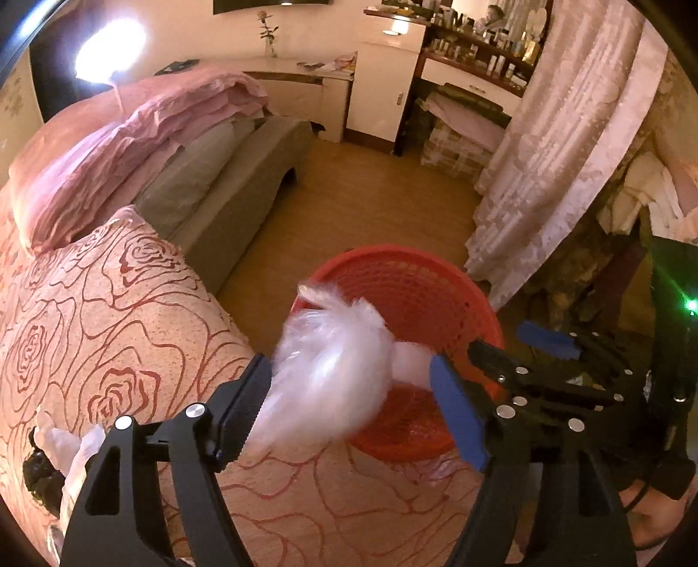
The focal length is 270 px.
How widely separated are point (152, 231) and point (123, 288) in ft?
0.259

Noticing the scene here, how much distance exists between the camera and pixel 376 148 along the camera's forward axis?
1.340 m

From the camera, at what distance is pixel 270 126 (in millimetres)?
839

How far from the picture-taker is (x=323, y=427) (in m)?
0.139

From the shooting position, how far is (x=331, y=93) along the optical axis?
1.099m

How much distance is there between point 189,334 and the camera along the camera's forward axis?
15.7cm

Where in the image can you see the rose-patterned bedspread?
[109, 323]

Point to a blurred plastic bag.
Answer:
(331, 366)

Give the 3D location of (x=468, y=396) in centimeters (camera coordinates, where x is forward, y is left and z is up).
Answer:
(7.9, -4.0, -3.6)

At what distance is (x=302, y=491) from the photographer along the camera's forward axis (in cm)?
12.0

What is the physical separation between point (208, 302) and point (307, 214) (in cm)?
87.8

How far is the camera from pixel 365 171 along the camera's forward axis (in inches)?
48.14

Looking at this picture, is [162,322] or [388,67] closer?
[162,322]

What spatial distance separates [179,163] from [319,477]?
0.731m

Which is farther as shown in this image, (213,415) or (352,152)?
(352,152)

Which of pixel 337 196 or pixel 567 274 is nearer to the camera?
pixel 567 274

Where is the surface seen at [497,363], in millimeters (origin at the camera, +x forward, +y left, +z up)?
(133, -85, -42)

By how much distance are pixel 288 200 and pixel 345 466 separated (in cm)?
106.3

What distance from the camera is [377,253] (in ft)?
0.897
